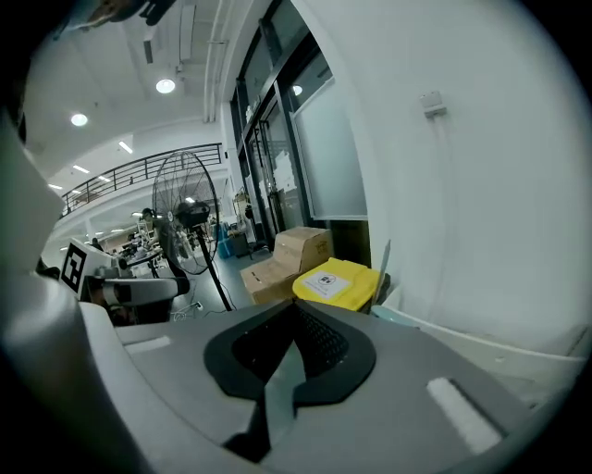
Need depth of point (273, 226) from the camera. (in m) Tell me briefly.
Somewhere near 2.695 metres.
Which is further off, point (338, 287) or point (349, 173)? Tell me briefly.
Point (349, 173) is the more distant one.
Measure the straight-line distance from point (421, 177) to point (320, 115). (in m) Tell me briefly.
Somewhere around 1.101 metres.
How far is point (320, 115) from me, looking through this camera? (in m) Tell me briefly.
About 1.040 metres.
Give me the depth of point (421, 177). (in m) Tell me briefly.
0.398 metres or so.
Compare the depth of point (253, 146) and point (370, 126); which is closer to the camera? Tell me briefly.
Pretty sure it's point (370, 126).
